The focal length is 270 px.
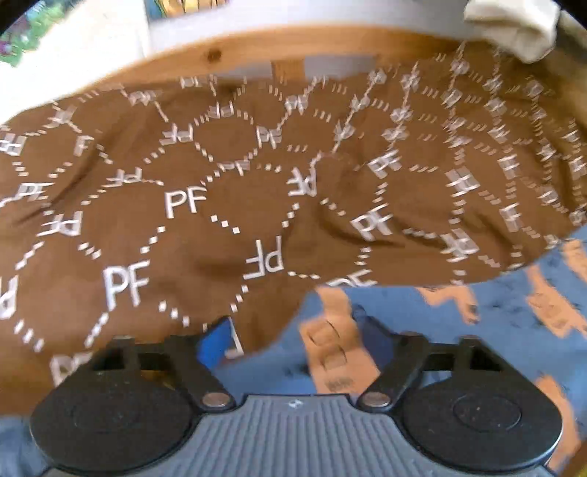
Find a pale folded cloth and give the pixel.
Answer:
(520, 26)

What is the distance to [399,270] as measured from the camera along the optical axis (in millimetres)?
206

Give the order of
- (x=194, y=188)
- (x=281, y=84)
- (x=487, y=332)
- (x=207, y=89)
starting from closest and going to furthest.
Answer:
(x=487, y=332) < (x=194, y=188) < (x=207, y=89) < (x=281, y=84)

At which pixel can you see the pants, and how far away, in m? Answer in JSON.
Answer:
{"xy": [458, 330], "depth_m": 0.166}

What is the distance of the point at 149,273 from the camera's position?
0.167m

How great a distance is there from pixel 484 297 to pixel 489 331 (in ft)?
0.100

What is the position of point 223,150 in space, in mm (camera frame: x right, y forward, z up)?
(-74, 259, 107)

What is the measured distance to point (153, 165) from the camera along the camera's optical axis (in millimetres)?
219

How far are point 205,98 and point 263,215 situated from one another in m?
0.183

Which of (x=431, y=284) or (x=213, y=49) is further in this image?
(x=213, y=49)

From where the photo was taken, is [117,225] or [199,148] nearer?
[117,225]

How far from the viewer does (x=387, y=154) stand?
0.263m

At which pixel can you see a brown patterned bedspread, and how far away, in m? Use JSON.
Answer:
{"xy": [219, 205], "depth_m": 0.204}

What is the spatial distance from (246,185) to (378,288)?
0.438 ft

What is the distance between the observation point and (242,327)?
0.187 metres

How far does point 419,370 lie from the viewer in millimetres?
68

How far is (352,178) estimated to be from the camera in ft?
0.842

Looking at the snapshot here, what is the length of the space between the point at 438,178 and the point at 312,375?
210 millimetres

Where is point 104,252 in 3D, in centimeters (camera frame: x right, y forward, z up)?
(-13.4, 15.7, 0.2)

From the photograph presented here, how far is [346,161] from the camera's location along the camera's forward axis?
0.275 metres
